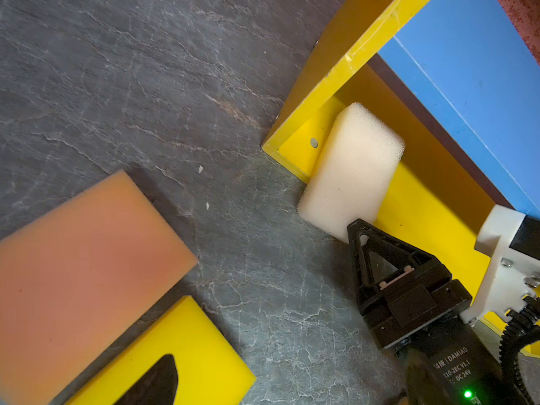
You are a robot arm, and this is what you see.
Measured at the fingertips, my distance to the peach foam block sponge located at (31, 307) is 13.0 cm.
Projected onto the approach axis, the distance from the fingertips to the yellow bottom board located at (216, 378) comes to 4.6 cm.
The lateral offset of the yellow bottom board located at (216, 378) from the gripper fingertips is 4.6 cm to the left.
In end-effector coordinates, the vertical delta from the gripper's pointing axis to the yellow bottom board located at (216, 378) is 7.3 cm down.
